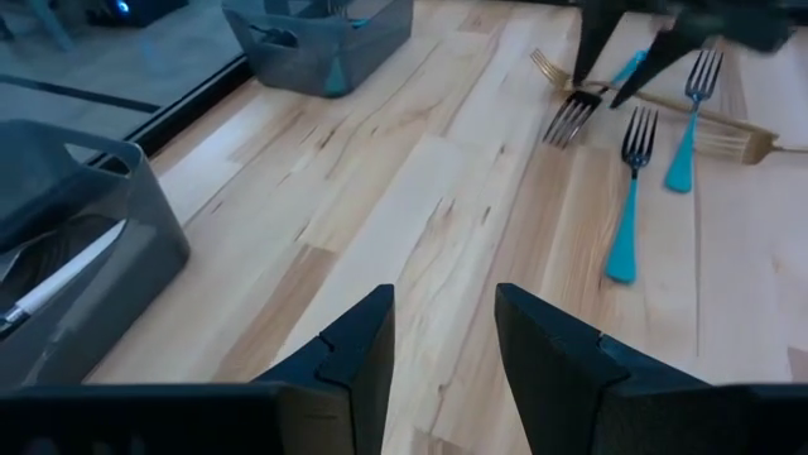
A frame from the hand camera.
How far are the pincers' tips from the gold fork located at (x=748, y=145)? approx 35.3 cm
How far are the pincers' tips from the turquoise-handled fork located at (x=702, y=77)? approx 43.5 cm
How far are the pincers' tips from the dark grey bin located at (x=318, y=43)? approx 34.1 cm
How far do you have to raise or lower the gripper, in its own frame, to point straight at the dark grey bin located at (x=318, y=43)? 9.0 cm up
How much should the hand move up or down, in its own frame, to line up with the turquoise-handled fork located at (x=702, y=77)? 6.1 cm up
